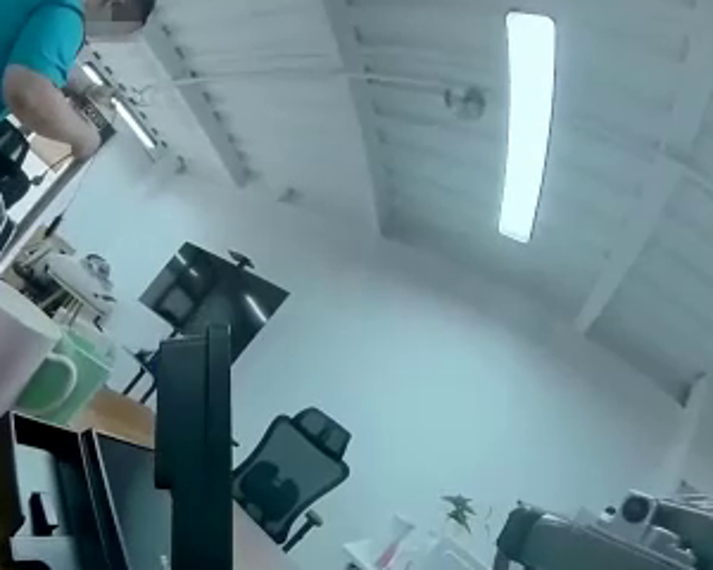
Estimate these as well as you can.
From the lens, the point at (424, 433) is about 235 centimeters away.
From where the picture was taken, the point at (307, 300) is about 299 centimeters away.
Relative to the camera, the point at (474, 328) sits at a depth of 276 centimeters.
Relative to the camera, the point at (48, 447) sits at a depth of 10 centimeters.
